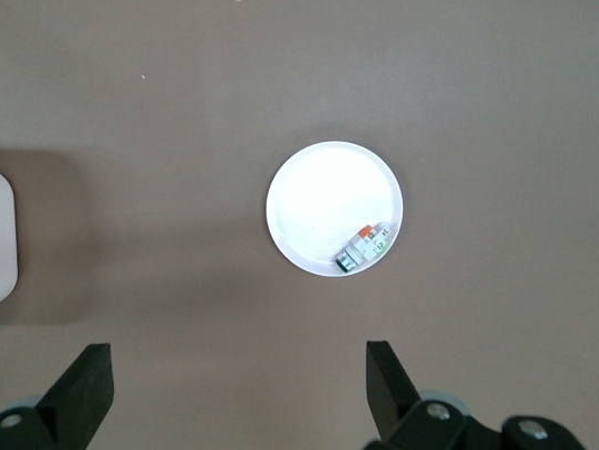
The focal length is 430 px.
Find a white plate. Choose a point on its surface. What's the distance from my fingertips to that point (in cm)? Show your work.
Where the fingertips would meet: at (239, 349), depth ~ 16.4 cm
White plate: at (334, 190), depth ~ 59.9 cm
Forward = object depth - fingertip depth = 59.9 - 16.4 = 43.5 cm
Right of the fingertips ~ 10.2 cm
Down from the fingertips ~ -6.3 cm
Straight-line distance = sqrt(forward**2 + right**2 + down**2) = sqrt(43.5**2 + 10.2**2 + (-6.3)**2) = 45.1 cm
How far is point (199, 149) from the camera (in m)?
0.60
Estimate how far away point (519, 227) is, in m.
0.59
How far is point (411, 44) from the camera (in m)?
0.58
